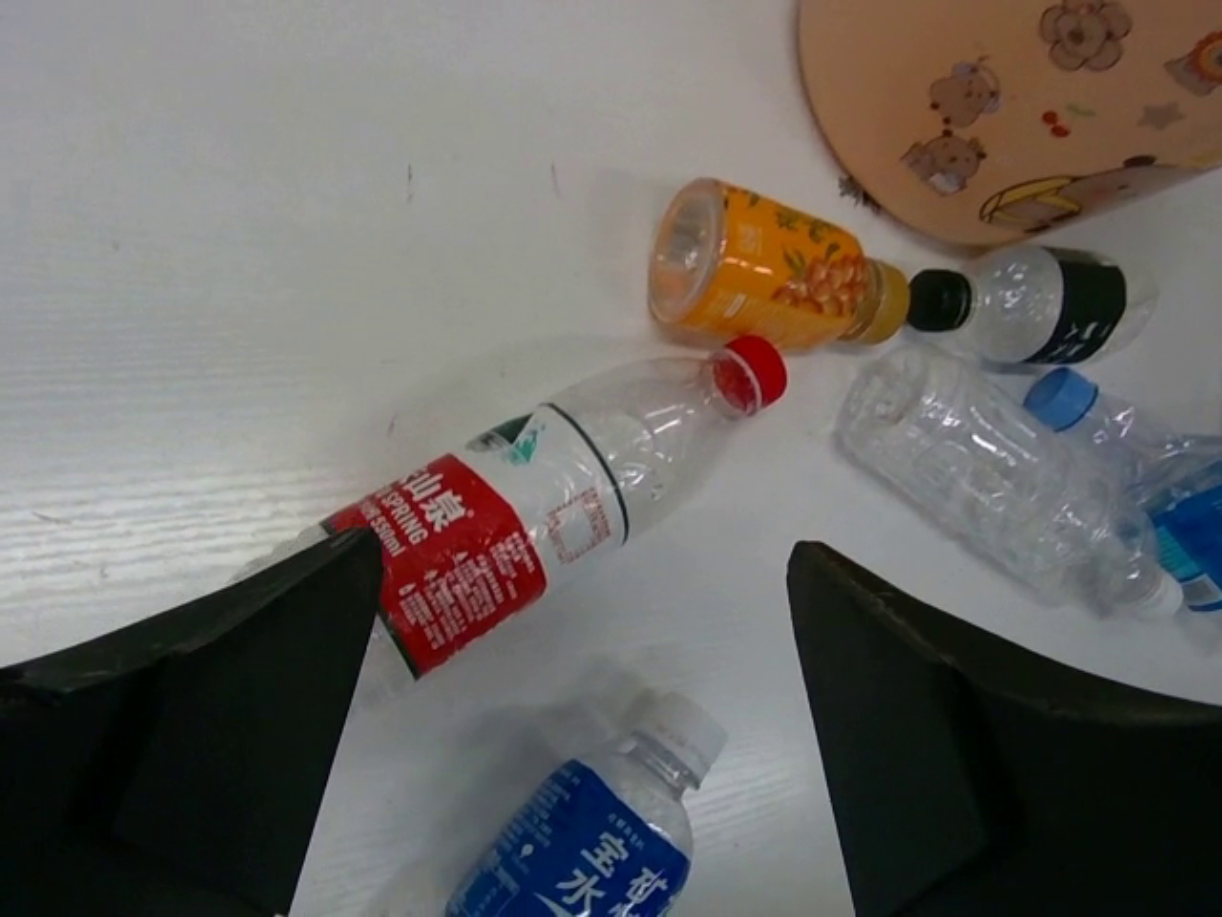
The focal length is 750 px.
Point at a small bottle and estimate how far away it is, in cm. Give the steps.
Location: (1028, 304)
Endpoints: (1032, 247), (1032, 363)
Apparent size = 363 - 247 = 116 px
Actual size ~ 5.9 cm
Depth = focal length * actual size / apparent size = 750 * 5.9 / 116 = 38.1 cm
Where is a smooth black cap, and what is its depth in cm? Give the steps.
Location: (940, 306)
Endpoints: (939, 270), (939, 331)
Apparent size = 331 - 270 = 61 px
Actual size ~ 3.0 cm
Depth = focal length * actual size / apparent size = 750 * 3.0 / 61 = 36.9 cm
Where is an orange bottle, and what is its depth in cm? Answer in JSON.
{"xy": [745, 262], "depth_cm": 29.4}
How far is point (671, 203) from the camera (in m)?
0.33
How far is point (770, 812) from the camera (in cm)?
33.5
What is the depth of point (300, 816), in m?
0.11
